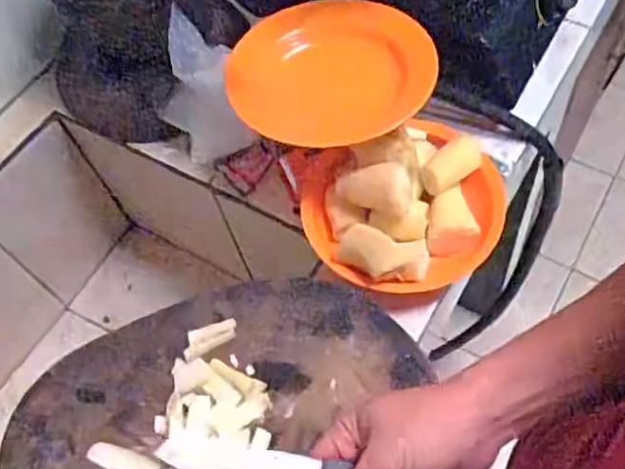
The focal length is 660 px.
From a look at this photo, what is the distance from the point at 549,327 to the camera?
42.2 cm

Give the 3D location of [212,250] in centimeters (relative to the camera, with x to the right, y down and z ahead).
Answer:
(-15.4, 2.5, 104.7)

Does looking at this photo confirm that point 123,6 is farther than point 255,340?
Yes

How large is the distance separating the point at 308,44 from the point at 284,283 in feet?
0.864

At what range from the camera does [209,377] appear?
583mm

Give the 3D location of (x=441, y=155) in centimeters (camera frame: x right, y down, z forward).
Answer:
(13.8, -8.4, 68.9)

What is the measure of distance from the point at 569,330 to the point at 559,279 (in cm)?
108.4

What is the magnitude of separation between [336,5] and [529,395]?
0.476 m

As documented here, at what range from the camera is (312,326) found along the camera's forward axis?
61.4 centimetres

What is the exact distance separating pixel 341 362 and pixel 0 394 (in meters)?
0.611

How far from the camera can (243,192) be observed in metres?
0.749

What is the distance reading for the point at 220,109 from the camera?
73.4cm

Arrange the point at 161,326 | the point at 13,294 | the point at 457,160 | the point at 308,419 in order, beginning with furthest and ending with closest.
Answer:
the point at 13,294 → the point at 457,160 → the point at 161,326 → the point at 308,419

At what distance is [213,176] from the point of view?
0.760 m

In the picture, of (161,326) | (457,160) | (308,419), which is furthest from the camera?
(457,160)

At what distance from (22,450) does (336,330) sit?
28.6 centimetres

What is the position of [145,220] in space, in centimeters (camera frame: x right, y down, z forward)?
(-26.0, -2.2, 106.1)

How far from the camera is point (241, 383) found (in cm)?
58.3

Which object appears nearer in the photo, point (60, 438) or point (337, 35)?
point (60, 438)

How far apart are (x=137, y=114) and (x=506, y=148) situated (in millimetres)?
444

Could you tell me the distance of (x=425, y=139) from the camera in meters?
0.701

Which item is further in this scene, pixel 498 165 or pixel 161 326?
pixel 498 165

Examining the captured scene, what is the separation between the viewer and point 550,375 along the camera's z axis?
0.407 meters
